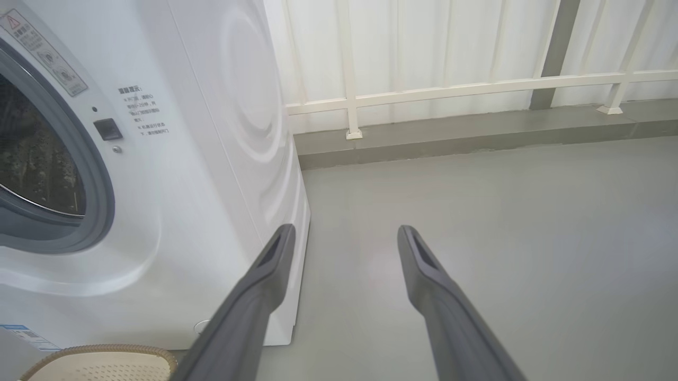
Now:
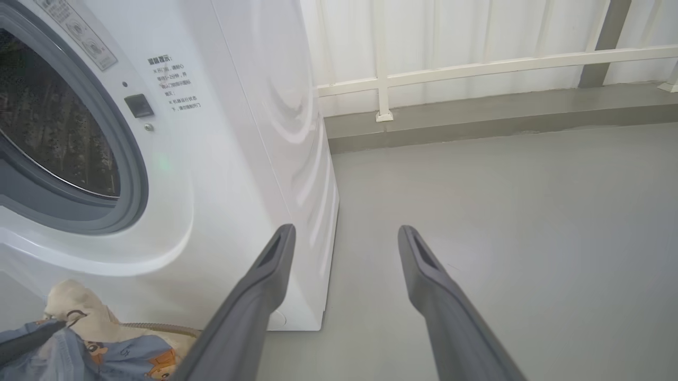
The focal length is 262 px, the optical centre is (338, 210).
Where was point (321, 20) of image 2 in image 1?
[293, 43]
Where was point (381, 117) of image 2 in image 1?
[351, 135]
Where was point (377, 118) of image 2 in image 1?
[347, 136]
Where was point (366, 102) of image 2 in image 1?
[337, 120]
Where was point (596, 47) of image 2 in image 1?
[542, 74]
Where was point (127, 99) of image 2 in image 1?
[96, 123]
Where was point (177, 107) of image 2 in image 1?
[145, 132]
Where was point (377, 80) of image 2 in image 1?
[347, 100]
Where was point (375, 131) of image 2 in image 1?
[345, 148]
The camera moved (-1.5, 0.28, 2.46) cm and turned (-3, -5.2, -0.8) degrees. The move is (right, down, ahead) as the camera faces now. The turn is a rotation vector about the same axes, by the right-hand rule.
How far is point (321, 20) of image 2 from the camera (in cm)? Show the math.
In image 1: (293, 43)
Lens distortion: small
With the camera's turn undone = (293, 43) rotated by (3, 5.2, 0.8) degrees = (318, 25)
Parallax in y = 25 - 20 = 5 px, too small to triangulate
Estimated depth ≈ 96.8 cm
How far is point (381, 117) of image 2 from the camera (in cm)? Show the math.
In image 1: (351, 135)
Lens distortion: small
With the camera's turn undone = (351, 135) rotated by (3, 5.2, 0.8) degrees = (377, 120)
Parallax in x = 377 - 381 = -4 px, too small to triangulate
Estimated depth ≈ 111.5 cm
